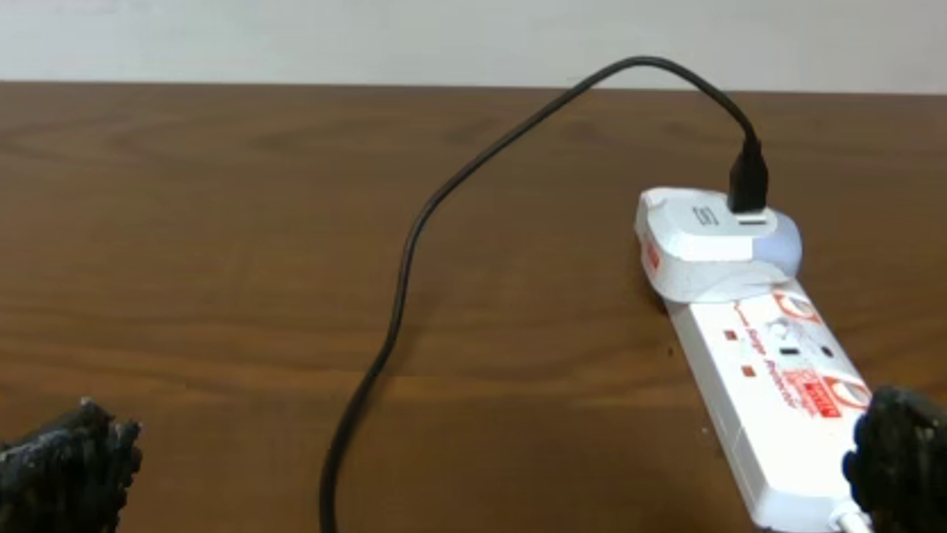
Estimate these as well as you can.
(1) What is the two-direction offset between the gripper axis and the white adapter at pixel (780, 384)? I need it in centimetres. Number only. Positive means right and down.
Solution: +12.6, +12.1
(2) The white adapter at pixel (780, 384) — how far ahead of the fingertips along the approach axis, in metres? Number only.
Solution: 0.170
